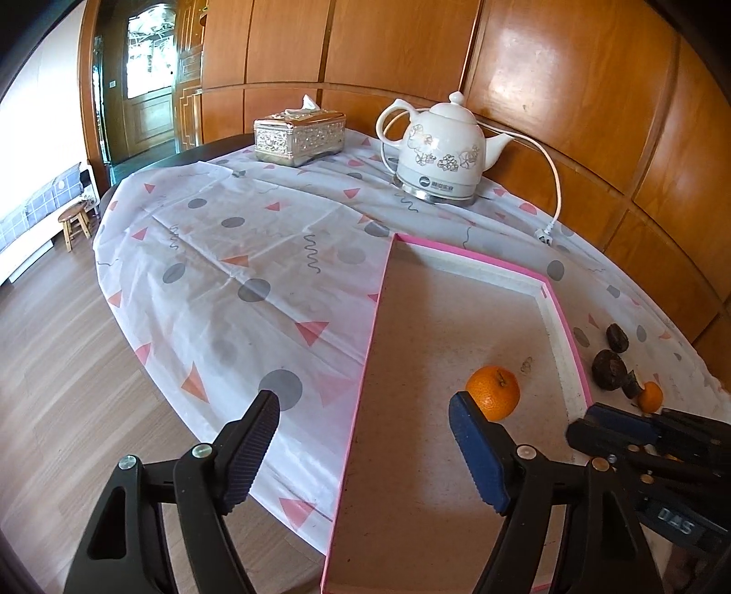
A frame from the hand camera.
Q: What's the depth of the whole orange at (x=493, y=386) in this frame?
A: 16.2 centimeters
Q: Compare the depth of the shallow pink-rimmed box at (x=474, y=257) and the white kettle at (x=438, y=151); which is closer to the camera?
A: the shallow pink-rimmed box
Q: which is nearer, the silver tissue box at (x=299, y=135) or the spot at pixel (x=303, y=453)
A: the spot at pixel (x=303, y=453)
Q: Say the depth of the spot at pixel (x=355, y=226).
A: 32.8 centimeters
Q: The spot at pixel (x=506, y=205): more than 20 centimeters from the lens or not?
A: yes
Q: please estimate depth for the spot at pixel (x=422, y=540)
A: 12.1 centimeters
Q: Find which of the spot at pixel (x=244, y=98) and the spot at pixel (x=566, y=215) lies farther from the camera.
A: the spot at pixel (x=244, y=98)
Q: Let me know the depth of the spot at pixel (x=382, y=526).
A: 12.6 centimeters
